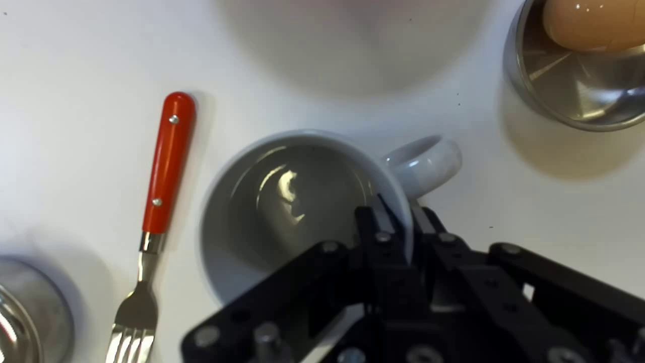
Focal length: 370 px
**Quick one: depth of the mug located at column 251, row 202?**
The range from the camera to the mug located at column 251, row 202 is 7.9 in.

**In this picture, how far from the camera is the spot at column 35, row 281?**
Looking through the camera, the spot at column 35, row 281 is about 9.2 in away.

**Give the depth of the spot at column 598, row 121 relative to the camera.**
From the lens, the spot at column 598, row 121 is about 8.4 in away.

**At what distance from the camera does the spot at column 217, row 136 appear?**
The spot at column 217, row 136 lies at roughly 9.1 in from the camera.

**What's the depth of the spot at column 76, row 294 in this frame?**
The camera is separated from the spot at column 76, row 294 by 9.8 in.

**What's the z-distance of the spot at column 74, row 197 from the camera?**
In camera coordinates, the spot at column 74, row 197 has a depth of 9.3 in.

